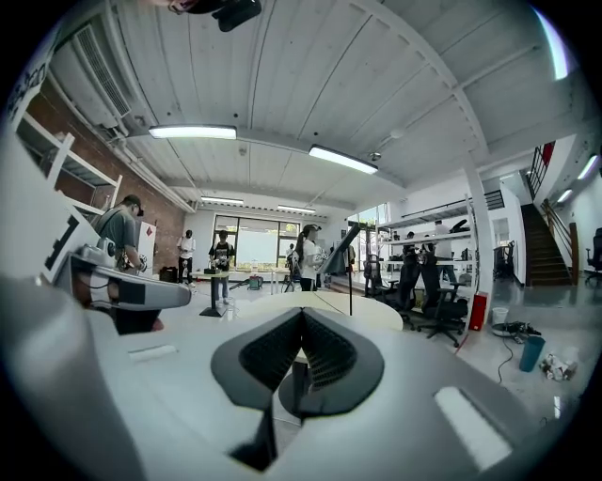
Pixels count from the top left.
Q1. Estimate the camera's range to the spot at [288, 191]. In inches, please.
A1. Around 129.5 in.

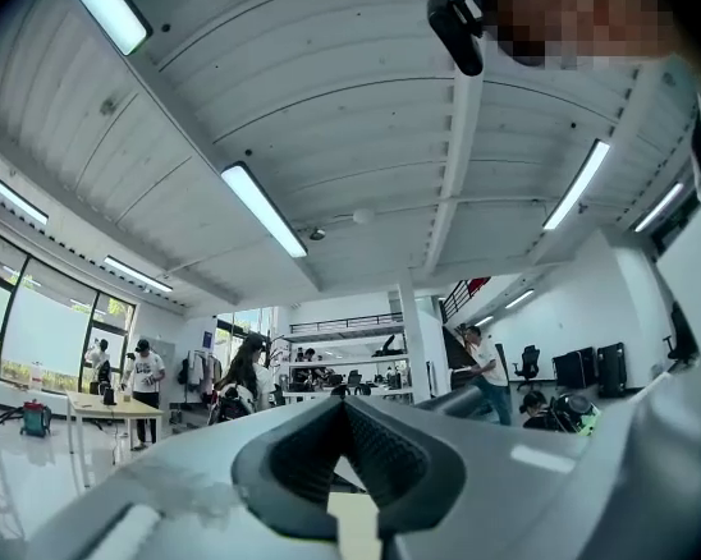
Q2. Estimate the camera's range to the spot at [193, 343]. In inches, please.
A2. Around 123.8 in.

